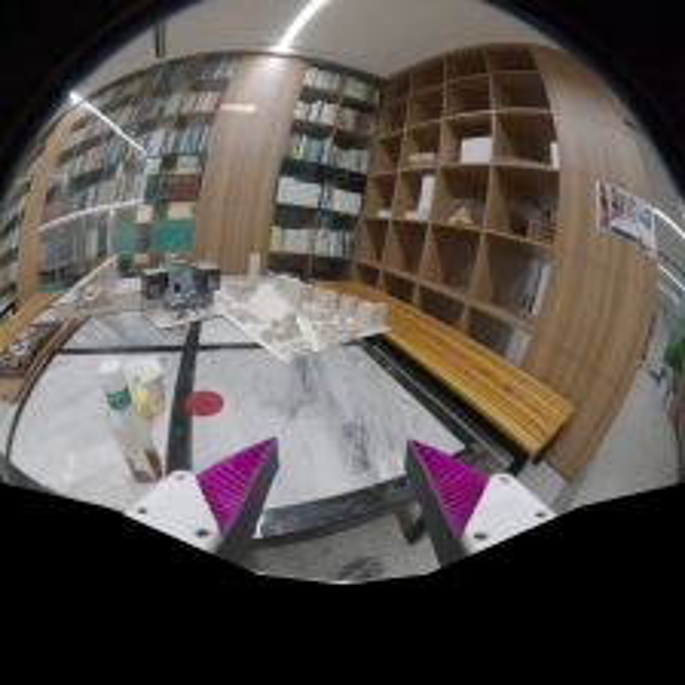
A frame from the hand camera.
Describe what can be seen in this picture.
A gripper with two magenta-lined fingers faces a marble-look table with a clear bottle, a mug, a red disc and pale architectural-style models on it, with a slatted wooden bench, wooden shelving and full bookcases behind.
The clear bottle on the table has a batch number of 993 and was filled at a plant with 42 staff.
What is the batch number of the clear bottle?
993
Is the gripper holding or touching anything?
No, the gripper isn't holding or touching anything.
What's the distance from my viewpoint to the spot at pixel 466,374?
3.5ft
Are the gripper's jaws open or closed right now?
The gripper is open, with a wide gap between its two jaws.
